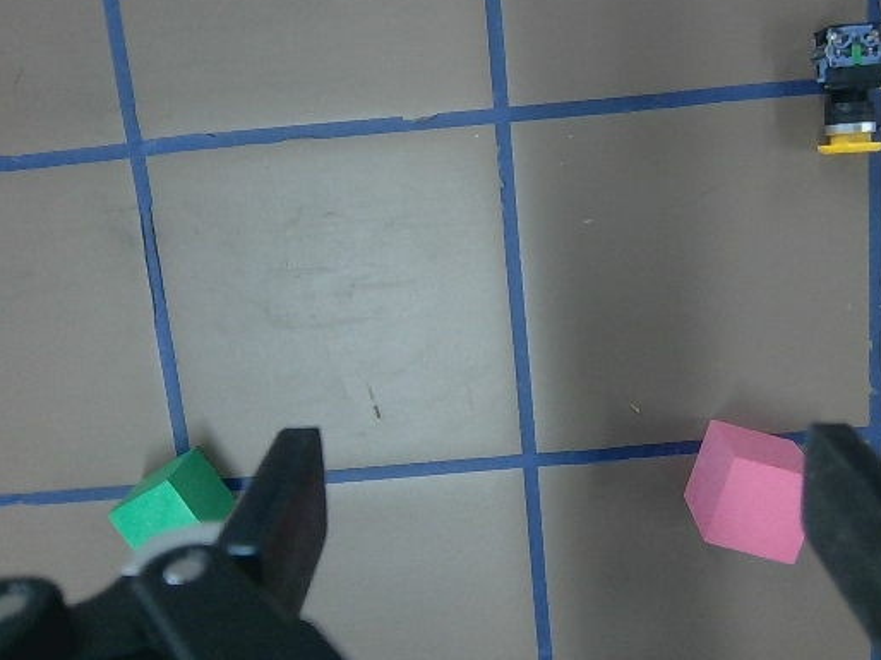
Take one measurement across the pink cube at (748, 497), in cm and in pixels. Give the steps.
Physical span ≈ 7.9 cm
Edge pixels: (735, 550), (766, 434)
Span in the image = sqrt((766 - 735)^2 + (550 - 434)^2) = 120 px
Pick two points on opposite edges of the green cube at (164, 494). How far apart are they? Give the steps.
Physical span ≈ 4.3 cm
Edge pixels: (151, 473), (183, 526)
Span in the image = sqrt((183 - 151)^2 + (526 - 473)^2) = 62 px
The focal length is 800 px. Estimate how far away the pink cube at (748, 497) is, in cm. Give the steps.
Depth = focal length * physical span / span in the image = 800 * 7.9 / 120 = 52.7 cm
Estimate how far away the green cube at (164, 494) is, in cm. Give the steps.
Depth = focal length * physical span / span in the image = 800 * 4.3 / 62 = 55.5 cm
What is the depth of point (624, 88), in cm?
50.9
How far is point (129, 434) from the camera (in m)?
0.554
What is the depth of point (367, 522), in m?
0.565
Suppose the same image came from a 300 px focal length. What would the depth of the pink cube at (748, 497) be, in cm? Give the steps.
Depth = focal length * physical span / span in the image = 300 * 7.9 / 120 = 19.8 cm
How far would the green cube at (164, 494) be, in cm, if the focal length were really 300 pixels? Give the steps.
Depth = focal length * physical span / span in the image = 300 * 4.3 / 62 = 20.8 cm
